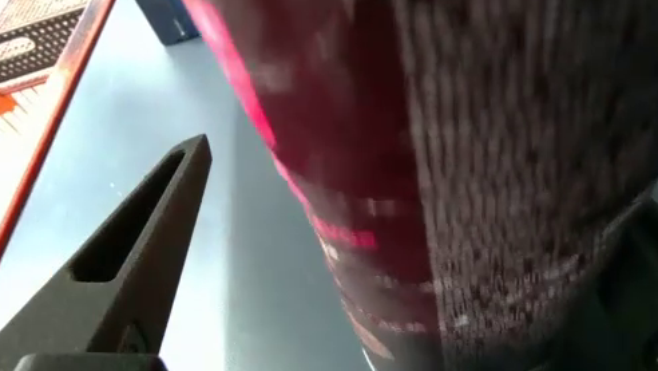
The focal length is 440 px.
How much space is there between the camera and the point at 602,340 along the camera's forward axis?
0.143 m

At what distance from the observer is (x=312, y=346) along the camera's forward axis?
16.9cm

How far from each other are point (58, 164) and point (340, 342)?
0.674 feet

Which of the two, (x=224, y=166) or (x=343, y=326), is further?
(x=224, y=166)

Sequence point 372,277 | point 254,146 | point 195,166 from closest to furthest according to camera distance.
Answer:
point 372,277
point 195,166
point 254,146

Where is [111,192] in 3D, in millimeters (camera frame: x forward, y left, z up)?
(242, 117, -3)

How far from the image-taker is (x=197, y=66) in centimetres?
29.8

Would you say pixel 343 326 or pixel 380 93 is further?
pixel 343 326

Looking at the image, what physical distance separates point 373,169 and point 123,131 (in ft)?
0.834

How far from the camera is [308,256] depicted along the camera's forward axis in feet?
0.631

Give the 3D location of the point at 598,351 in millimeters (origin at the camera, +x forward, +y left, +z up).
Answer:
(142, -89, -55)

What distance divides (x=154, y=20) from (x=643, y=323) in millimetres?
318

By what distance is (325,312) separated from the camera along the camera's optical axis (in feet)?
0.576

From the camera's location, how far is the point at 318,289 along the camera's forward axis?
0.597 ft

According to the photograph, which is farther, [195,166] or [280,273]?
[280,273]

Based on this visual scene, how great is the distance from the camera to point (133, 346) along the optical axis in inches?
3.21

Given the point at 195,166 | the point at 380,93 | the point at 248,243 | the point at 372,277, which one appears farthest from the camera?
the point at 248,243

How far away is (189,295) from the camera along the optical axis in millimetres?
194

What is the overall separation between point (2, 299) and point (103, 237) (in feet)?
0.562

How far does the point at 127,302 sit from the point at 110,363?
0.016 meters

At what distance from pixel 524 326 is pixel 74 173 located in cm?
25.5

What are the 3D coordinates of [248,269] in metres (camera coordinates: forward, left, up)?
(0.195, 0.035, -0.037)

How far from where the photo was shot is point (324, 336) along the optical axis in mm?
170
